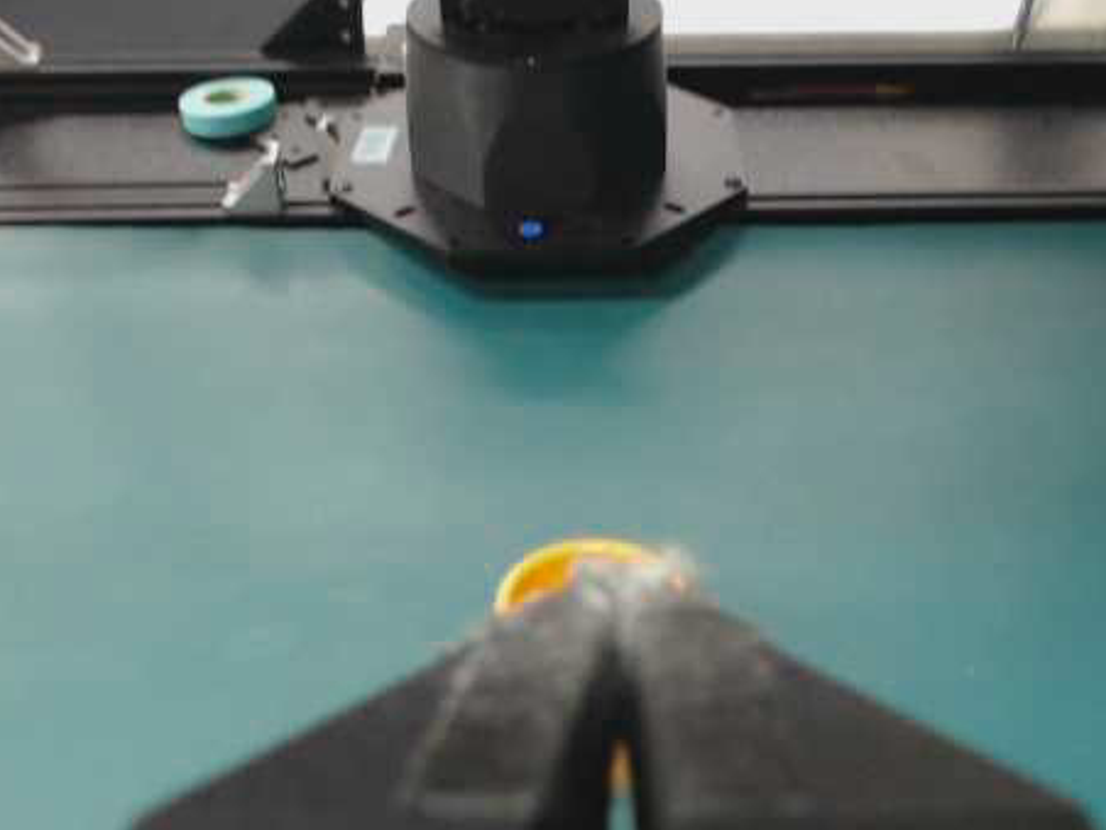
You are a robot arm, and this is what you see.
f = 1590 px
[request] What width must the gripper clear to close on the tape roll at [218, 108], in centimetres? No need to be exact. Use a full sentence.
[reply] A grasp on the tape roll at [218, 108] requires a jaw opening of about 5 cm.
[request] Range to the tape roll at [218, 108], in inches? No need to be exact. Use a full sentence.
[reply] The tape roll at [218, 108] is at a depth of 33 in.
